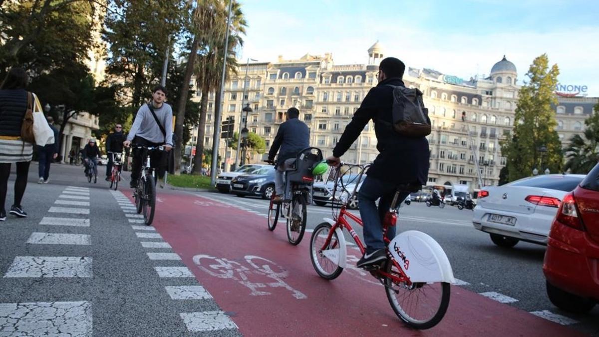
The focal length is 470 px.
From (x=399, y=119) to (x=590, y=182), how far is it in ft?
5.44

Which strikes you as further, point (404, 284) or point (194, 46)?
point (194, 46)

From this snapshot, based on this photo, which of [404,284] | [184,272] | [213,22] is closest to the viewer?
[404,284]

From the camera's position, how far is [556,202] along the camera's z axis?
7094 mm

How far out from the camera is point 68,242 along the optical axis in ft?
17.4

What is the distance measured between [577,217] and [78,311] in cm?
376

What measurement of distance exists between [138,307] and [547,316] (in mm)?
3449

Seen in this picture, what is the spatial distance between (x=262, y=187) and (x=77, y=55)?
14610mm

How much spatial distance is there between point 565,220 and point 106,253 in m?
4.37

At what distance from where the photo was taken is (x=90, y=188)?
1441 cm

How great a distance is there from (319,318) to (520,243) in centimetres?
814

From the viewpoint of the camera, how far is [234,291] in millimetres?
3982

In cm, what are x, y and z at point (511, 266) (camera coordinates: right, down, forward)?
(301, 139, 670)

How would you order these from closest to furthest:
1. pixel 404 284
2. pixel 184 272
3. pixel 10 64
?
pixel 404 284 < pixel 184 272 < pixel 10 64

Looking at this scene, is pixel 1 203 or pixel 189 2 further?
pixel 189 2

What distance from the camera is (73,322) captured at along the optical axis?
300 centimetres

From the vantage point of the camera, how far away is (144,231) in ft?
21.3

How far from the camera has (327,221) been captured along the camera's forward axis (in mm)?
4832

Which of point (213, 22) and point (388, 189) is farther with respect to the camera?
point (213, 22)

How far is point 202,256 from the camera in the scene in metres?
5.21

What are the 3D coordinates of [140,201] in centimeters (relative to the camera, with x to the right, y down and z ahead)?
(-273, 56, 807)

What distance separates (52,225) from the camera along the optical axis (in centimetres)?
629

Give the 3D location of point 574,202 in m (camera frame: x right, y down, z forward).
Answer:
(2.21, 0.28, 3.79)
